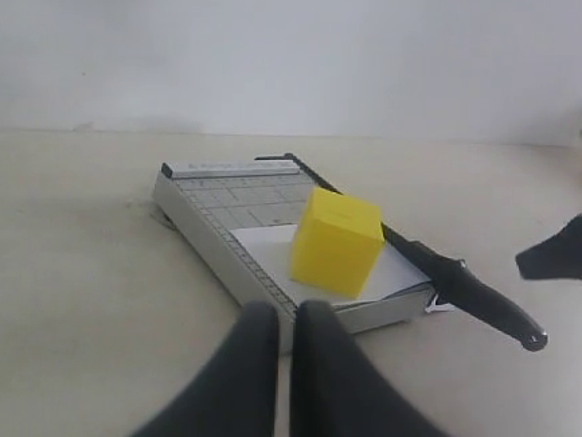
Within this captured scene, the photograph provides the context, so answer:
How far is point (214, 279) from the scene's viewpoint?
0.561 m

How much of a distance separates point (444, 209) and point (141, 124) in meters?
0.403

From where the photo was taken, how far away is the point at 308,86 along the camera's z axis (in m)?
0.860

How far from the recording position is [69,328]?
1.504 feet

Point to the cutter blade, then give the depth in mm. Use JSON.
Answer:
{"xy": [479, 300], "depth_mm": 574}

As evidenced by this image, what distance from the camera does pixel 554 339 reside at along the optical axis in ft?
2.190

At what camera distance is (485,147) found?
3.776 feet

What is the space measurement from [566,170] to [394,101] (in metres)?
0.422

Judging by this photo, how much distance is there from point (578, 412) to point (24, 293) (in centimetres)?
47.0

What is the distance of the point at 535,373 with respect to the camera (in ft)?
1.990

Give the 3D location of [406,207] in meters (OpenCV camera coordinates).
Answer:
(0.146, -0.014, 0.819)

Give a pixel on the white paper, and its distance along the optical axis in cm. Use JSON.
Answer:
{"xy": [272, 242], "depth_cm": 56.8}

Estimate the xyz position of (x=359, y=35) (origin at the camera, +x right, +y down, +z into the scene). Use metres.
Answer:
(0.091, -0.243, 0.854)

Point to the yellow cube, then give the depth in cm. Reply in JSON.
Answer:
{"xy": [336, 242], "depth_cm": 51.6}

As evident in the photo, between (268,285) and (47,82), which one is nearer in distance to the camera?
(268,285)

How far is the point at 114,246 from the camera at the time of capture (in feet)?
1.816

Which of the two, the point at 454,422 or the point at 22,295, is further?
the point at 454,422

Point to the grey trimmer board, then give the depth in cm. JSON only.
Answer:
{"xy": [210, 192], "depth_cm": 60.9}

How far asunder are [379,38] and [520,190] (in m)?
0.343

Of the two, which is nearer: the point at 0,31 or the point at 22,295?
the point at 22,295

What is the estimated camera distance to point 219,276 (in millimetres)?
550
